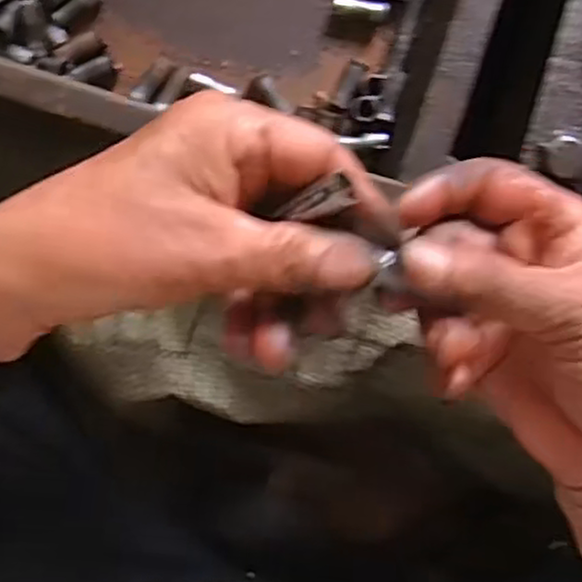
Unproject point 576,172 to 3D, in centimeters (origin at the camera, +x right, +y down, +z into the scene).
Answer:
(13.2, -5.7, 34.0)

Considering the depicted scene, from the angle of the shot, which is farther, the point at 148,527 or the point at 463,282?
the point at 148,527

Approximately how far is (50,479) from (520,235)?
0.842ft

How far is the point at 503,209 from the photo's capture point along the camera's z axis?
27.5 centimetres

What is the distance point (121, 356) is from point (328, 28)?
0.628ft

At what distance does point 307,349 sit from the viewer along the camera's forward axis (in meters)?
0.377

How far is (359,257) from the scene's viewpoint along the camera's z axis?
9.06 inches

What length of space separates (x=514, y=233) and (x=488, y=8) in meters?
0.105

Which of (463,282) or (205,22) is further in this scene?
(205,22)

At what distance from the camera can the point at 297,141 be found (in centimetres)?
23.3

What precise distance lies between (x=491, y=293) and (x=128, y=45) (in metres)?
0.213

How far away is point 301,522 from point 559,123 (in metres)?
0.588

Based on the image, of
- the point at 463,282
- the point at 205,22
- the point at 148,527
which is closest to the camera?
the point at 463,282

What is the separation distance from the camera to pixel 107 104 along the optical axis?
29.5 centimetres

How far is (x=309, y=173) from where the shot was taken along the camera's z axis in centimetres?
23.7

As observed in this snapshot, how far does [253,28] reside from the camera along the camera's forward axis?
1.159ft

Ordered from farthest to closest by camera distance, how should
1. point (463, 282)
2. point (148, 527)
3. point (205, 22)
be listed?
point (148, 527)
point (205, 22)
point (463, 282)

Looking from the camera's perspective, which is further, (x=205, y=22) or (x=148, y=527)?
(x=148, y=527)

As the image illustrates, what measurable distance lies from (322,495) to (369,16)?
0.588 meters

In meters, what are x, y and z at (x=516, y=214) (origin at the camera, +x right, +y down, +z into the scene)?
(0.083, -0.030, 0.273)

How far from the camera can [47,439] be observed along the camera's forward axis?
1.235 feet

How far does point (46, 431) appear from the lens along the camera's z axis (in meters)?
0.376

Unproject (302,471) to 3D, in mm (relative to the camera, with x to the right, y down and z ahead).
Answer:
(11, 189, 818)
